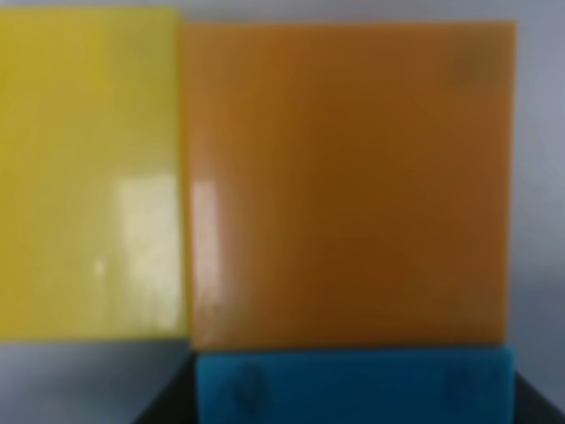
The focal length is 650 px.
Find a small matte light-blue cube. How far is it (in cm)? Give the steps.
Pixel: (354, 408)
Endpoints: (198, 409), (512, 409)
Apparent size = 512 − 198 = 314 px
Real size ≈ 4.3 cm
Depth = focal length × real size ÷ apparent size = 650 × 4.3 ÷ 314 = 8.9 cm
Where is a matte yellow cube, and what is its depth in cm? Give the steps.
Pixel: (71, 171)
Endpoints: (74, 8), (74, 340)
Apparent size = 340 − 8 = 332 px
Real size ≈ 4.7 cm
Depth = focal length × real size ÷ apparent size = 650 × 4.7 ÷ 332 = 9.2 cm
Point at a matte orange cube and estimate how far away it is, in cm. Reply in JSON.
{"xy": [347, 182], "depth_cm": 8.8}
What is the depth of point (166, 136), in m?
0.091
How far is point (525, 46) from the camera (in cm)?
10.9
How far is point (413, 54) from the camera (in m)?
0.085
